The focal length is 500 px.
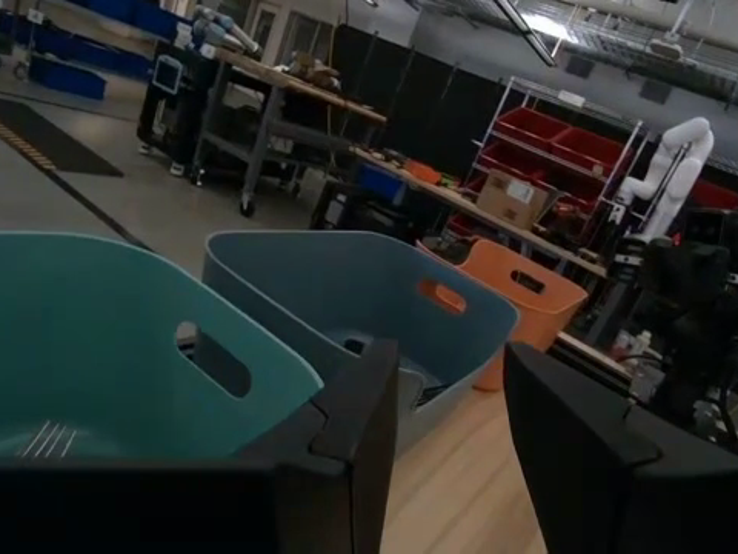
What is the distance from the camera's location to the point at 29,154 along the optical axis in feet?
10.149

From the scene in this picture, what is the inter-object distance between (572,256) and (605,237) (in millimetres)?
386

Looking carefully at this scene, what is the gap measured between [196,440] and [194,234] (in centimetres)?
281.7

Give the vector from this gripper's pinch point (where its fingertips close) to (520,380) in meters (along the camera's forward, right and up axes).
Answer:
(-0.017, 0.008, 0.000)

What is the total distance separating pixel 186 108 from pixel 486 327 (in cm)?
376.4

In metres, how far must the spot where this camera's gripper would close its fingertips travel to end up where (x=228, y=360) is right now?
0.200

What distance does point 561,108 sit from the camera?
3.981 m

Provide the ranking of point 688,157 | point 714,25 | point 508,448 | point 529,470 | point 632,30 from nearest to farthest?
point 529,470, point 508,448, point 688,157, point 714,25, point 632,30

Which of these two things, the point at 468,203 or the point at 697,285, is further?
the point at 468,203

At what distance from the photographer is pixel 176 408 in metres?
0.285

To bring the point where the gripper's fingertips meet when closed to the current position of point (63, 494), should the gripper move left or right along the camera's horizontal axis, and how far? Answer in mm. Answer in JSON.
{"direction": "left", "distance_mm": 41}

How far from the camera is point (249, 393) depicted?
0.259 meters

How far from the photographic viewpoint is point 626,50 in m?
4.158

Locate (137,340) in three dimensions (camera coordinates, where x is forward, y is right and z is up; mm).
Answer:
(295, -131, -36)

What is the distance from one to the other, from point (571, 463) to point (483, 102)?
14.243 feet

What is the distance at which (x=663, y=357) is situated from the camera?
0.698 m

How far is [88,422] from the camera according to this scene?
0.997ft

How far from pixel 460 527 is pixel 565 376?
0.309 m

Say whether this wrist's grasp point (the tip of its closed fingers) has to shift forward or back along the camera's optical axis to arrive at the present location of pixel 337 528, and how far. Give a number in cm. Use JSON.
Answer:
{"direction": "back", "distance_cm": 5.4}

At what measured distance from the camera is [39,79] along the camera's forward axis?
467.6 cm

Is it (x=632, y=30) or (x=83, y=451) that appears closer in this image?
(x=83, y=451)

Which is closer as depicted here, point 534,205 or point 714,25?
point 534,205

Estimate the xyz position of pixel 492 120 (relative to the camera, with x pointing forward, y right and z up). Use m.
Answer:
(3.751, 0.953, 1.197)

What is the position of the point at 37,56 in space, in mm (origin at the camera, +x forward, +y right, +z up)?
(4602, -2879, 1928)

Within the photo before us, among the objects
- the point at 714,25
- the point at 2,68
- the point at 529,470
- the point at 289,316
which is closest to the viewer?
the point at 529,470

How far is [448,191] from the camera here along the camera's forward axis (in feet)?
9.905

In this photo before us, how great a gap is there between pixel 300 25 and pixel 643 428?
503.7 cm
